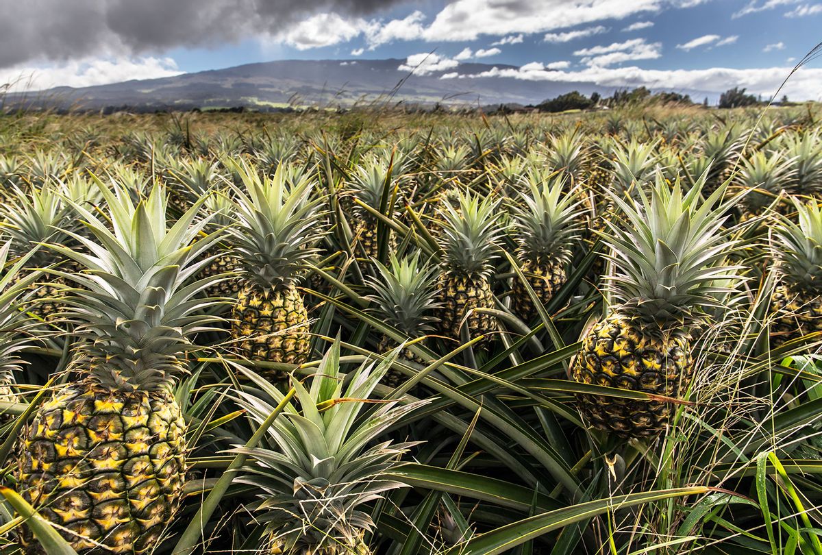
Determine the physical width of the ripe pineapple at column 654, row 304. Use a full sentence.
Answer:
A grasp on the ripe pineapple at column 654, row 304 requires a jaw opening of about 11.6 cm.
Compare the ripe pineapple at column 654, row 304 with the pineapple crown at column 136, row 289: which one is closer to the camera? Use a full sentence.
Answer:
Comparing the ripe pineapple at column 654, row 304 with the pineapple crown at column 136, row 289, the nearer to the camera is the pineapple crown.
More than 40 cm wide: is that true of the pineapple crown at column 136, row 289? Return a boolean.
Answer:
False
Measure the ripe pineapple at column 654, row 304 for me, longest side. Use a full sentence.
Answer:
The estimate for the length of the ripe pineapple at column 654, row 304 is 31.1 cm.
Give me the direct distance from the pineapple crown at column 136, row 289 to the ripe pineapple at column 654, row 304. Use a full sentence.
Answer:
A straight line from the pineapple crown at column 136, row 289 to the ripe pineapple at column 654, row 304 would be 54.0 cm long.
